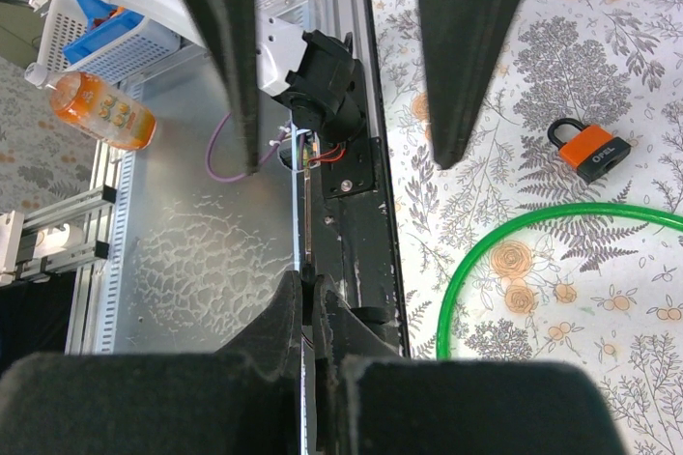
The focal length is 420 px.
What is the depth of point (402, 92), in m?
0.54
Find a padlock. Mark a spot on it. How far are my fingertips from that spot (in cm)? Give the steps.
Where the fingertips would meet: at (310, 279), depth ≈ 14.9 cm
Padlock: at (594, 150), depth ≈ 39.5 cm
Ahead = object depth - fingertip depth = 39.5 - 14.9 = 24.6 cm
Right of the fingertips ≈ 26.9 cm
Down from the fingertips ≈ -9.2 cm
Total distance = √(ahead² + right² + down²) = √(24.6² + 26.9² + (-9.2)²) = 37.6 cm
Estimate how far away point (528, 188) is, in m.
0.43
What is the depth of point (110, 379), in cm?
3.2
